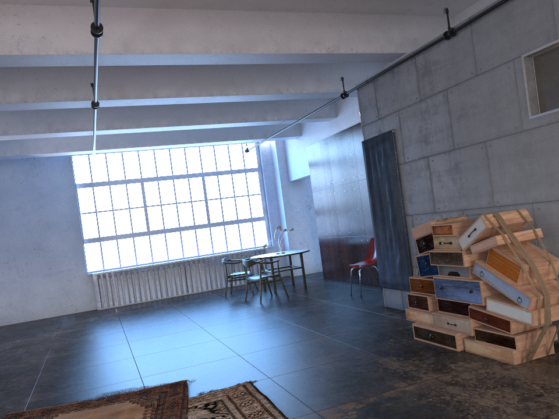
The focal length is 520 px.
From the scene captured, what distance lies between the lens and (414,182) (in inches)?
262

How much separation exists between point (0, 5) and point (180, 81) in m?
2.73

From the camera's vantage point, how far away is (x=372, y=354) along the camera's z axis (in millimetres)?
5208

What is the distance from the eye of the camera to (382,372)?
4.61 metres

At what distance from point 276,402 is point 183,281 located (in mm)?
8804

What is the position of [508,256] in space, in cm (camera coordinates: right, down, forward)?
(197, 40, 438)

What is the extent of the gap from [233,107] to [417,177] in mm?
4555

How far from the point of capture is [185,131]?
457 inches

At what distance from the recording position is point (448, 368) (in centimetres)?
446

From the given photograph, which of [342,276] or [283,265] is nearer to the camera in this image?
[342,276]

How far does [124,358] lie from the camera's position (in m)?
6.60

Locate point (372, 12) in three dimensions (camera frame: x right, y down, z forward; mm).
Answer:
(1192, -2514, 6619)

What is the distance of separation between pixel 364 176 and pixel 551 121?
5318 millimetres

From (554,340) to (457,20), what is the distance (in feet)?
15.2

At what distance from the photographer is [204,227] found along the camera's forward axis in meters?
13.3

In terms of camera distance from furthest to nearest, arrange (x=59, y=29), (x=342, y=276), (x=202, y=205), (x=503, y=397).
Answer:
1. (x=202, y=205)
2. (x=342, y=276)
3. (x=59, y=29)
4. (x=503, y=397)

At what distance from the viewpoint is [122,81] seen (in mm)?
7355

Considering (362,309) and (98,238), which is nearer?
(362,309)

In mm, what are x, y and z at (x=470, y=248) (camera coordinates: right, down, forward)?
(1740, 352, 4632)

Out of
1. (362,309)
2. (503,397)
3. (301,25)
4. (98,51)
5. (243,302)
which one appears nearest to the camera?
(503,397)

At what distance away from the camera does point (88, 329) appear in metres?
9.43

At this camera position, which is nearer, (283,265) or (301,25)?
(301,25)

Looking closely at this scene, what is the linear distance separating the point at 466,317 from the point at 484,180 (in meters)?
1.51
